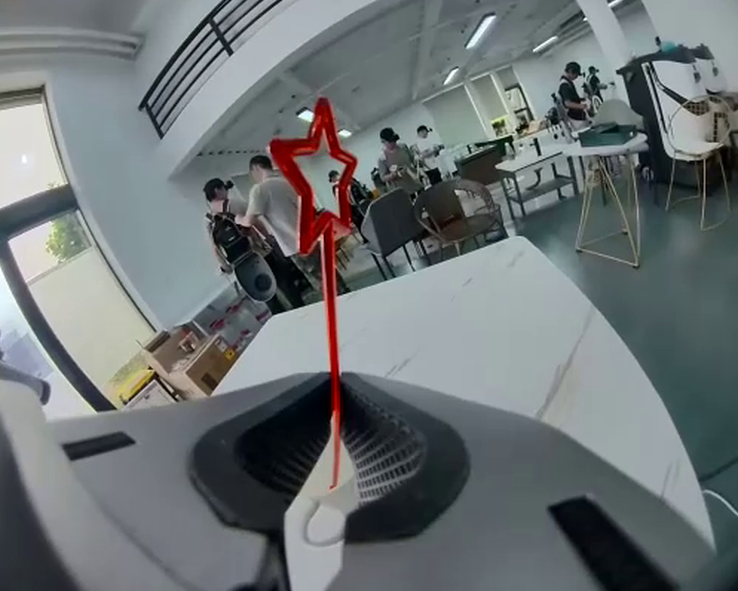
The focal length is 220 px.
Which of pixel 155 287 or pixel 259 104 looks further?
pixel 259 104

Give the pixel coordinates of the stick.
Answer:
[333, 339]

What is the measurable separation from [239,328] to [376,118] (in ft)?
15.719

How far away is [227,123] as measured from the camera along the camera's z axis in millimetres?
2218

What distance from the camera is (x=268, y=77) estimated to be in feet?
4.850

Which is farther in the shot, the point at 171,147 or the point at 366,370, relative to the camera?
the point at 171,147

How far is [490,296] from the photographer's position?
33.9 cm

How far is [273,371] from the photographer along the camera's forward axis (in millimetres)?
429

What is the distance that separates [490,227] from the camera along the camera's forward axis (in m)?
1.335

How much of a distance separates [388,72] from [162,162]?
4.030 m

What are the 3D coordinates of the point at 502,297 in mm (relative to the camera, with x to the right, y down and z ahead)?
(203, 7, 323)

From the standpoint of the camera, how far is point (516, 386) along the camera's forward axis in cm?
21.6

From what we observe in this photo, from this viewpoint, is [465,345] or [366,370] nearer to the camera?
[465,345]

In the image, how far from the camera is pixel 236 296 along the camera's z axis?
2.503 meters

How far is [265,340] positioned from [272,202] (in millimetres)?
1224

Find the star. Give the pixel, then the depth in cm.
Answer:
(319, 172), 417.1 cm

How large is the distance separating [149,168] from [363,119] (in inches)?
163.35

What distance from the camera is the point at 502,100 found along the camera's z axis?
3.398m

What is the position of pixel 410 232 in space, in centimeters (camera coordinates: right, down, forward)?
(31.1, -45.7, 159.9)
